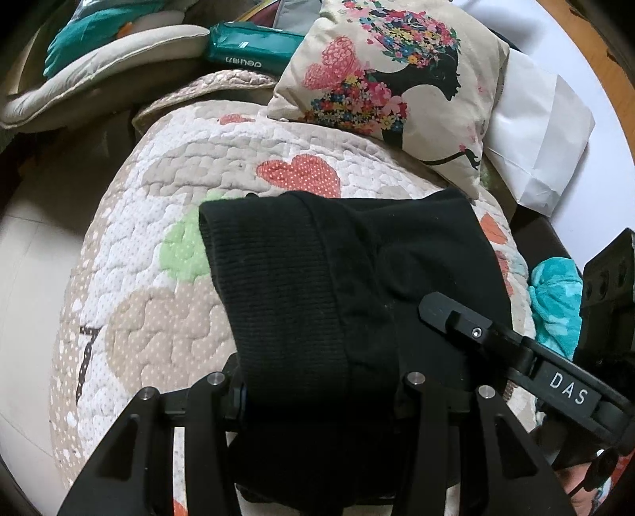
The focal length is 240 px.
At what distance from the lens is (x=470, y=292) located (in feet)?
0.397

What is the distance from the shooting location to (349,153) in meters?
0.290

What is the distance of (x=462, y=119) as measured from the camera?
265 mm

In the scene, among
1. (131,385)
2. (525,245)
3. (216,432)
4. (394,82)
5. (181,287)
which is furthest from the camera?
(525,245)

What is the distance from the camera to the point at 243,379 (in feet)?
0.232

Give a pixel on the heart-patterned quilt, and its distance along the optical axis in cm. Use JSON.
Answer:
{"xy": [167, 191], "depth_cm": 18.1}

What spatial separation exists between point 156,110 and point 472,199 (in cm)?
53.6

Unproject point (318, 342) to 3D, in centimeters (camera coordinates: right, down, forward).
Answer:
(0.1, 2.4, 7.4)

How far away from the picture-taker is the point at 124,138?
35.9 cm

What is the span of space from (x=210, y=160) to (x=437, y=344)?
0.795 ft

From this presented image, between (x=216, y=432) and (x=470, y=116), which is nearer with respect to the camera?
(x=216, y=432)

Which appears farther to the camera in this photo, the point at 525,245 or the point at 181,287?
the point at 525,245

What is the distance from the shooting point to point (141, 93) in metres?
0.225

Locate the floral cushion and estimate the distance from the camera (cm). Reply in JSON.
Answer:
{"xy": [393, 79], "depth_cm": 23.5}

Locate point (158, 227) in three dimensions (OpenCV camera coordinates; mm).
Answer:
(-125, -32, 163)

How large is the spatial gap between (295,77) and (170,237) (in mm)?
256

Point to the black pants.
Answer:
(341, 278)

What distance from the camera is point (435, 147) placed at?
11.50 inches

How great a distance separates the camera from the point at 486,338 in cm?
8.6
